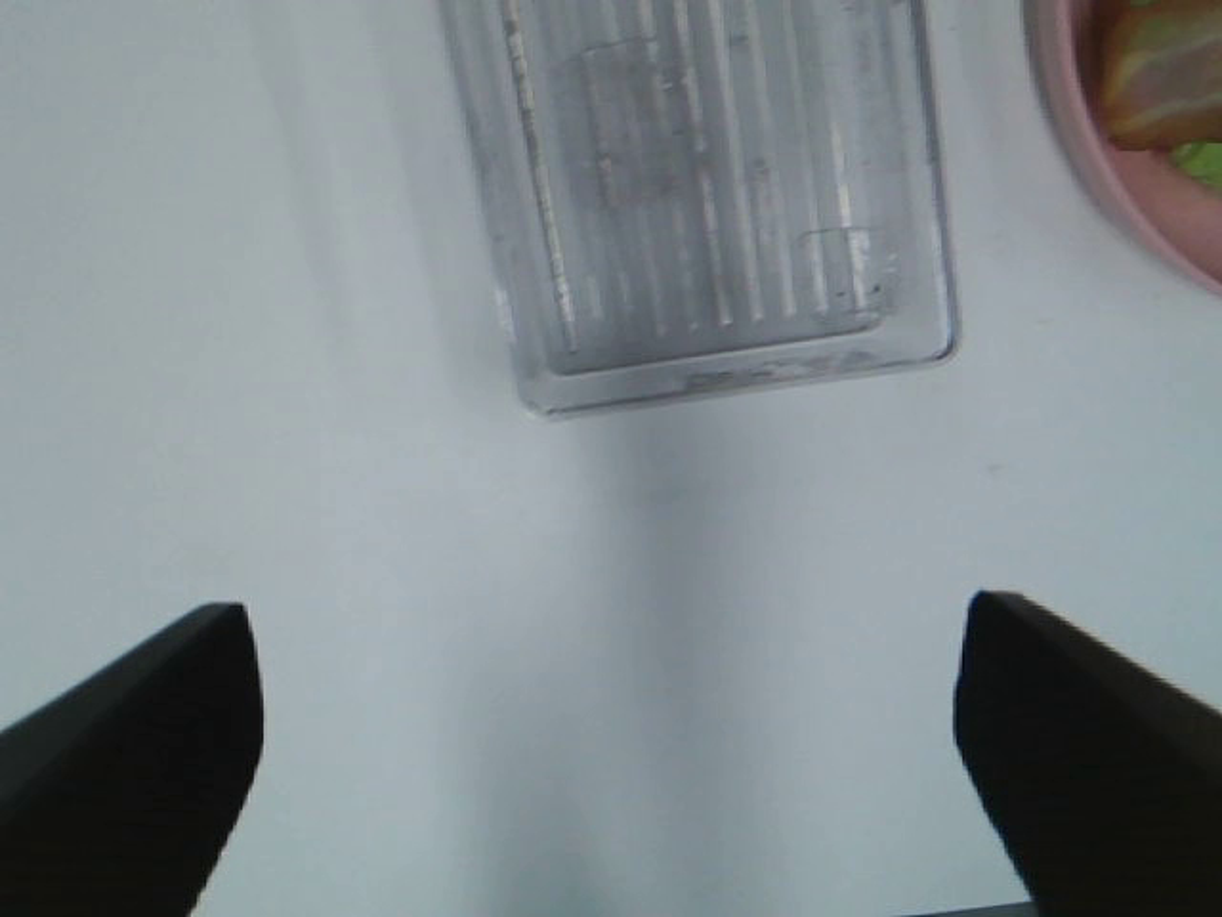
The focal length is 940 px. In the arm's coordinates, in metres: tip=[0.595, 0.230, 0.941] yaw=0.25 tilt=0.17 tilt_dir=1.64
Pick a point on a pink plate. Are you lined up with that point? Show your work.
Pink plate: at (1173, 214)
Where the gripper would land: (576, 393)
Error right in the image ~ 0.192 m
Error up in the image ~ 0.064 m
Image right, in the arm's axes = (cos(yaw), sin(yaw)) = (cos(0.25), sin(0.25)) = (0.969, 0.247)
Image up, in the arm's axes = (-sin(yaw), cos(yaw)) = (-0.247, 0.969)
Move = error right * image right + error up * image up = 0.192 * (0.969, 0.247) + 0.064 * (-0.247, 0.969) = (0.170, 0.109) m
Goal = tip + move = (0.595, 0.230) + (0.170, 0.109) = (0.765, 0.339) m
Length of the move = sqrt(0.170**2 + 0.109**2) = 0.202 m
Lined up (within 0.02 m)? 0.202 >= 0.02, so no
